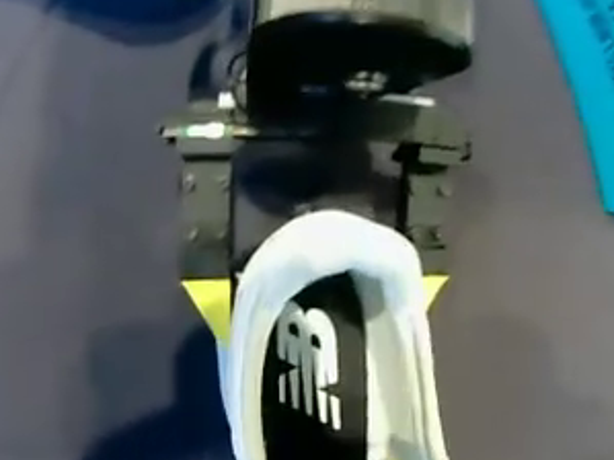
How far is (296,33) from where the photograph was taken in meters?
0.109

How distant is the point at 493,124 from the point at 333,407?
0.212 metres

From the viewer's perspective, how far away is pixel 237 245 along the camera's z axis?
228mm

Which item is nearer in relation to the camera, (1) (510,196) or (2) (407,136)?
(2) (407,136)

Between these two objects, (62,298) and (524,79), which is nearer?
(62,298)

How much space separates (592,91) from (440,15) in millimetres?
254

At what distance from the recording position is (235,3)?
0.269 meters

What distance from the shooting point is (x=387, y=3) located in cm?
9.9

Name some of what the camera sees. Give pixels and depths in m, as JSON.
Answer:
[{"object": "insole", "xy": [317, 376], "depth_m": 0.185}]

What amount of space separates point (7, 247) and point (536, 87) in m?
0.374

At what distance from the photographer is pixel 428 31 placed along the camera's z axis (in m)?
0.103

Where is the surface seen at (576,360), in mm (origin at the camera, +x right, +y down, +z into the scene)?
(181, 79, 239)

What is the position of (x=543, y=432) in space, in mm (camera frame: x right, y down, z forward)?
(153, 124, 225)

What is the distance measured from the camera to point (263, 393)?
17.4 cm

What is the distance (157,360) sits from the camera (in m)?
0.209

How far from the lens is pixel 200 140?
0.551 ft

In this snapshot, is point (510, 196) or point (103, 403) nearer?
point (103, 403)

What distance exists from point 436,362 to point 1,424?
0.855 ft
